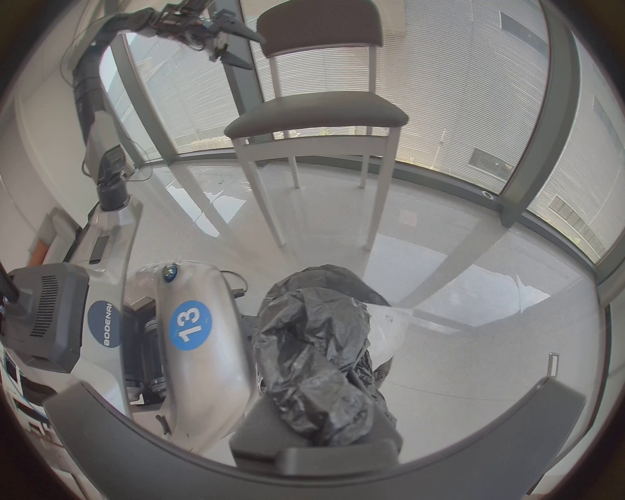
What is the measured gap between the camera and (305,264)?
580 millimetres

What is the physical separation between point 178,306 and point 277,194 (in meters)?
0.684

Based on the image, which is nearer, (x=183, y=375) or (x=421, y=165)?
(x=183, y=375)

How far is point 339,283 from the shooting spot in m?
0.280

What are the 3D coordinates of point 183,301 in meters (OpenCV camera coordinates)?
(-0.259, 0.103, 0.278)

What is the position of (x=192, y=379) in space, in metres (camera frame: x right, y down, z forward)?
(-0.196, 0.210, 0.195)

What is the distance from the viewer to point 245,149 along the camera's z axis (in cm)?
33.1

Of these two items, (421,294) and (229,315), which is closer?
(229,315)

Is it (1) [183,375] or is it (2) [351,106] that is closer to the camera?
(1) [183,375]

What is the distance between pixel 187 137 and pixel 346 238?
5.708 feet

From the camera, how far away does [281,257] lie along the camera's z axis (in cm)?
60.6

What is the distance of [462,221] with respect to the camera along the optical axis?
1.970 ft

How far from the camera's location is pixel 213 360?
0.732 feet

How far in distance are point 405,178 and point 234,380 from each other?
1016 mm

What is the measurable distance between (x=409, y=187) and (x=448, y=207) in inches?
8.74

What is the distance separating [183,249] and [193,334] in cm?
62.2

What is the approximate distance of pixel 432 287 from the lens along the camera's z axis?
0.470 metres

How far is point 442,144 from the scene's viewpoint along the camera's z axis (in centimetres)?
59.4

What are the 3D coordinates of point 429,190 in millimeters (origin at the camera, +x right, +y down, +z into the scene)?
(606, -308, 728)

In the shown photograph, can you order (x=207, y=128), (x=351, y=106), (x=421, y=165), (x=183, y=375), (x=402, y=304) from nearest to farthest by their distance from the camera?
1. (x=183, y=375)
2. (x=351, y=106)
3. (x=402, y=304)
4. (x=421, y=165)
5. (x=207, y=128)

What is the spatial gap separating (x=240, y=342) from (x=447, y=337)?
1.787 ft

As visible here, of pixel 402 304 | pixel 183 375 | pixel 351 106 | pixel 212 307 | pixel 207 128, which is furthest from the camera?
pixel 207 128

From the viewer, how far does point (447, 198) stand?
688 millimetres
